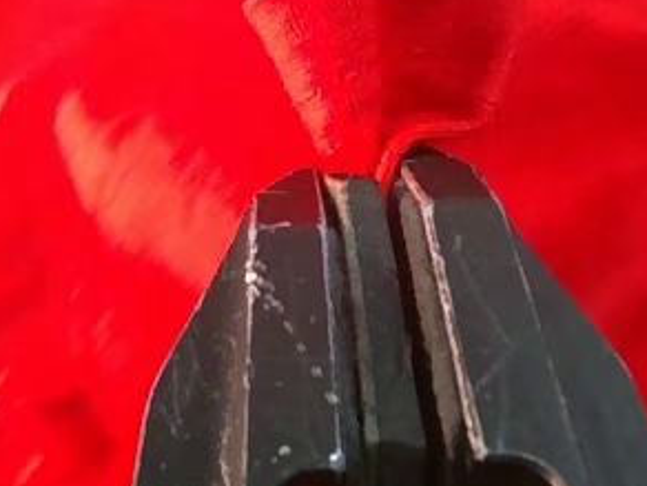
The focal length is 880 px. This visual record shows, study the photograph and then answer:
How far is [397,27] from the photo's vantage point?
93 millimetres

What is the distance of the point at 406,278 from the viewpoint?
0.234 feet

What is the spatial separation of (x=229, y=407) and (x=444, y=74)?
4.8 cm

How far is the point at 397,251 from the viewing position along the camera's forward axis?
0.075 meters

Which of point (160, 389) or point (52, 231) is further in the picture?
point (52, 231)

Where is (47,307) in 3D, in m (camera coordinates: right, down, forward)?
(-0.048, 0.011, 0.151)

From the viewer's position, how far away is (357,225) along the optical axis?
0.077m

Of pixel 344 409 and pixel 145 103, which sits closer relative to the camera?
pixel 344 409

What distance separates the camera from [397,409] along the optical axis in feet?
0.208

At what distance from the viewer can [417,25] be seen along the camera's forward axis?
0.305 feet

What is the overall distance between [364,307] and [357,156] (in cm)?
2.7

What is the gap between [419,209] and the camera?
0.246 ft

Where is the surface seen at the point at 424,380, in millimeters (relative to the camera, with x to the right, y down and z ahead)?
(7, 10, 65)

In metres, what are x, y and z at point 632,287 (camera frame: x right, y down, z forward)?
(0.042, 0.006, 0.123)

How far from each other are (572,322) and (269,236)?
0.081 ft

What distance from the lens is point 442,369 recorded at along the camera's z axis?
0.063m

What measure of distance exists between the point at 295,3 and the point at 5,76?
0.108 metres

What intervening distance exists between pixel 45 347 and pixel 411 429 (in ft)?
0.326

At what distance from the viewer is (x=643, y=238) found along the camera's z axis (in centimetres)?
12.7

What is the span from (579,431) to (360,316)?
0.71 inches
